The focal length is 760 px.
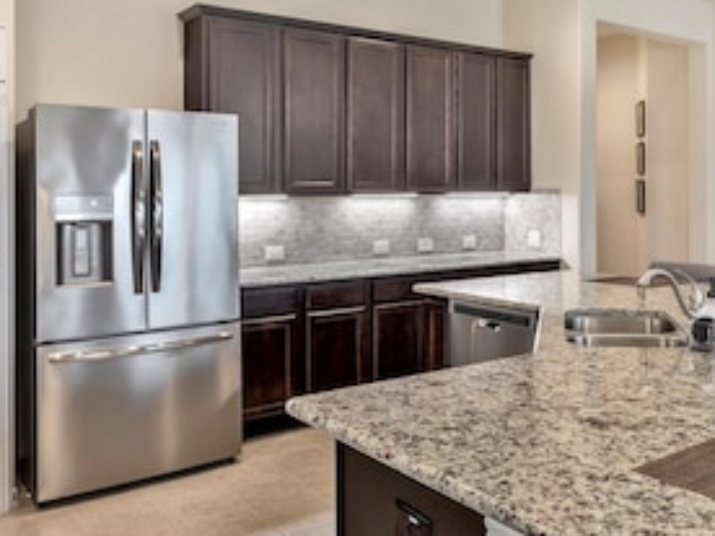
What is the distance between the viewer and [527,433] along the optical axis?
1.49 m

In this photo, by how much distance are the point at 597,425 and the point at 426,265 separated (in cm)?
352

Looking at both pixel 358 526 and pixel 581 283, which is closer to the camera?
pixel 358 526

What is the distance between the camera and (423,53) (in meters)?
5.11

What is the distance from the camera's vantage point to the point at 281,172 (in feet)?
15.2

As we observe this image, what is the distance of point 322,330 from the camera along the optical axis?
4544 mm

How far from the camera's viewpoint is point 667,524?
109cm

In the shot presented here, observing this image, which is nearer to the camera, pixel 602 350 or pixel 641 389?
pixel 641 389

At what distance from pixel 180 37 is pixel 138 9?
0.89 ft

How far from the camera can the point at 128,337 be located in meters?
3.80

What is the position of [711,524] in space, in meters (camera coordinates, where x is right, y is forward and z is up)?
(0.51, 1.08, -0.36)

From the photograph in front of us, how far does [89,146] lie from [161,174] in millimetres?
347

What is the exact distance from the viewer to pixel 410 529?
1.55 metres

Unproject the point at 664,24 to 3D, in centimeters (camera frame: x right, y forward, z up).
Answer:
(252, 582, 200)

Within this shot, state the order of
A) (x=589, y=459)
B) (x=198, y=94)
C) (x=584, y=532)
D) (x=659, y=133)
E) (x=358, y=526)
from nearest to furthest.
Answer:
(x=584, y=532)
(x=589, y=459)
(x=358, y=526)
(x=198, y=94)
(x=659, y=133)

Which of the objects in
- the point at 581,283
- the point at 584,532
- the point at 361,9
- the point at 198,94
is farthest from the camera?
the point at 361,9

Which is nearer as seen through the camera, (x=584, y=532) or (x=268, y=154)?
(x=584, y=532)

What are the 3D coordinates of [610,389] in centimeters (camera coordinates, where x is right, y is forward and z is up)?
(60, 178, -28)

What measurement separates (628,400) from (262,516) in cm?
220

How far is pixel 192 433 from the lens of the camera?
3996 mm

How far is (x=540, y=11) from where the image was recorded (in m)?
5.57

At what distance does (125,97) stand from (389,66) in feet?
5.36

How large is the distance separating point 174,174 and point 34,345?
960mm
